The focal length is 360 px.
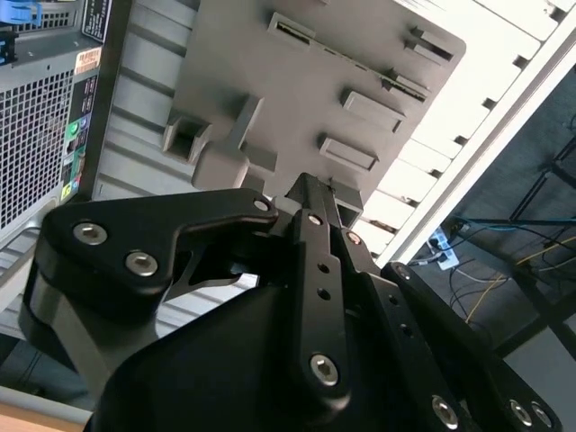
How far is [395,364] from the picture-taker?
0.08 metres

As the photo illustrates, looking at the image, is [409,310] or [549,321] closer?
[409,310]

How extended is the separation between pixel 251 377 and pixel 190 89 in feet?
1.01

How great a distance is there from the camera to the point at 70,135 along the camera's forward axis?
307 mm

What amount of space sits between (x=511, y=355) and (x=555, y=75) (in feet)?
5.84

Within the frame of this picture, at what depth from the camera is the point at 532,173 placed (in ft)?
4.04

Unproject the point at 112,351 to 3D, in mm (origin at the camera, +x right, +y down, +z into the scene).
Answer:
(-33, 26, 67)

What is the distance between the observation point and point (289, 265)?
0.10m

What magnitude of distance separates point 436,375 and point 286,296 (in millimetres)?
38

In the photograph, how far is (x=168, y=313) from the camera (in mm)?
490

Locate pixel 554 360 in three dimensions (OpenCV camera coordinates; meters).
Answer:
(1.118, 0.614, 1.470)

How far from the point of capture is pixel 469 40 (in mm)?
301

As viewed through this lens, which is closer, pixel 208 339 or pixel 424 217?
pixel 208 339

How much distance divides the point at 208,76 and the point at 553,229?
1460 millimetres

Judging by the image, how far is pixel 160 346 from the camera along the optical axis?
6.4 cm

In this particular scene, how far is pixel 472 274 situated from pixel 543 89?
131.6 centimetres

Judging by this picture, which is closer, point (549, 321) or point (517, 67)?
point (517, 67)

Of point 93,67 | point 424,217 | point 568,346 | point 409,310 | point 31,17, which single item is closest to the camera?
point 409,310

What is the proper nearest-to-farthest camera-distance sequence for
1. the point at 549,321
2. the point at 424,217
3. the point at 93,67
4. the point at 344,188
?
the point at 93,67
the point at 344,188
the point at 424,217
the point at 549,321

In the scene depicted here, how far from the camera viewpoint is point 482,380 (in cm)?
8.7

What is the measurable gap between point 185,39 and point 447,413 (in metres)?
0.33

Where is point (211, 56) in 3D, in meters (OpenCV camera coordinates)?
(-0.066, -0.137, 0.309)

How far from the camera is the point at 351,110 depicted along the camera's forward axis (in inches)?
12.51
